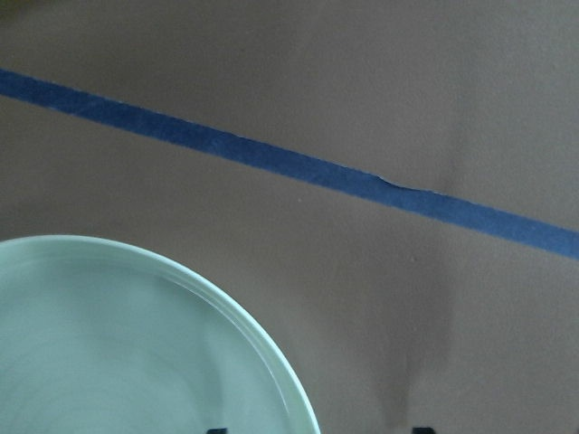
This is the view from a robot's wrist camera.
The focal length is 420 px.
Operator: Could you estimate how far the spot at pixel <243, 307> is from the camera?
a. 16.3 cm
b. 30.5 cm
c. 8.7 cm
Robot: a
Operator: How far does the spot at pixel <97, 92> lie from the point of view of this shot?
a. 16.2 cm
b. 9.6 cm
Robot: a
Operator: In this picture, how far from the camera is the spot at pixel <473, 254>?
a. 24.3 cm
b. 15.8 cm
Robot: b
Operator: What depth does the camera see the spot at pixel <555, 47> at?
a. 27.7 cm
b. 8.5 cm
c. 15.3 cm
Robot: c
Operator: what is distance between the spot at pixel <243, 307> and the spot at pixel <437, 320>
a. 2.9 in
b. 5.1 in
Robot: a
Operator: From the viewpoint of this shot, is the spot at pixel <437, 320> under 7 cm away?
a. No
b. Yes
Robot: a
